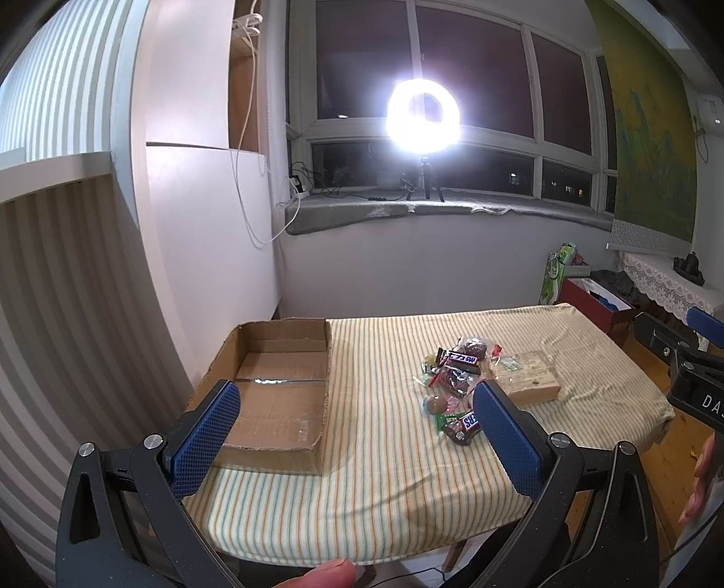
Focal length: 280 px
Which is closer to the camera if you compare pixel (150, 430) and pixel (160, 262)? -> Pixel (160, 262)
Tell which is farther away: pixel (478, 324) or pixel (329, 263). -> Pixel (329, 263)
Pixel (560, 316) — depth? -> 522 mm
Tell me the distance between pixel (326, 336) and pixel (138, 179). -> 371 mm
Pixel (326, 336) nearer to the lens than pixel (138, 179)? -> No
